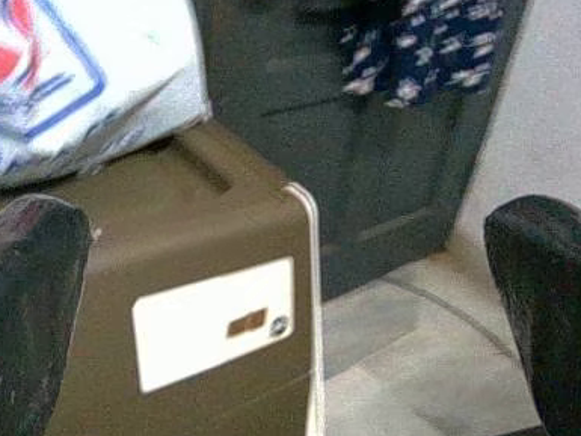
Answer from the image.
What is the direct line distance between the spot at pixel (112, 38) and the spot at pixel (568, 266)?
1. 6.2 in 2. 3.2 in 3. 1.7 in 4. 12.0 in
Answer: 4
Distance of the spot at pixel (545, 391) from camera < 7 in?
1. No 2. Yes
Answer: 2
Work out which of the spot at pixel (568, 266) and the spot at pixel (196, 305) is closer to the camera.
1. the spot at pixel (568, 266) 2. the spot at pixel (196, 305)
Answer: 1
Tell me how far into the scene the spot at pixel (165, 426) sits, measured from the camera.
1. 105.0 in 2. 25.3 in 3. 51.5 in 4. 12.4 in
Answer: 4
